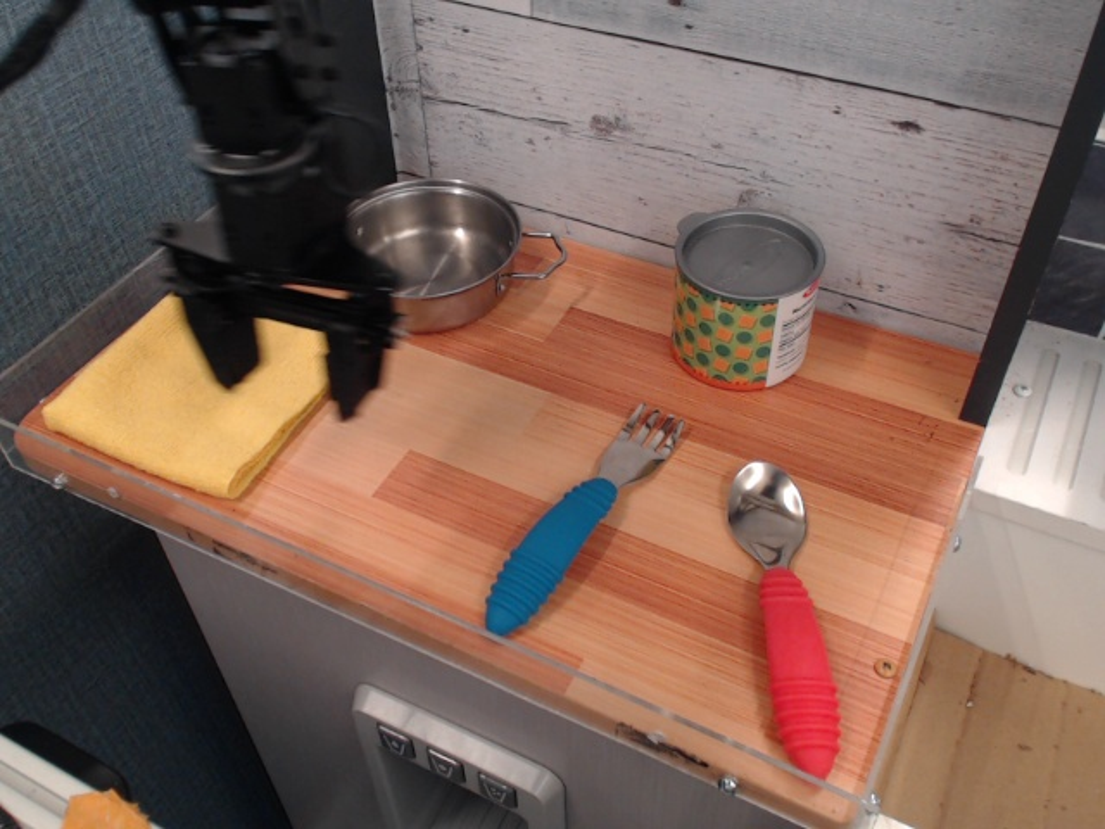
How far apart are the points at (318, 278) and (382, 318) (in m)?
0.027
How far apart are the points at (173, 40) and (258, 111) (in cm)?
3.5
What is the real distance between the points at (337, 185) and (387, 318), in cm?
5.5
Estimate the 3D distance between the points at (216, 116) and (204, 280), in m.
0.080
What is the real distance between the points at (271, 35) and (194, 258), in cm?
10.1
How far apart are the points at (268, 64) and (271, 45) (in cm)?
1.1
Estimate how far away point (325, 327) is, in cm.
38.9
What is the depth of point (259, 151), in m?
0.352
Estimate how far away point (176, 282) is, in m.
0.404
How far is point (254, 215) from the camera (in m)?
0.369
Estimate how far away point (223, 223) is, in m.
0.377
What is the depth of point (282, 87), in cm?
34.7
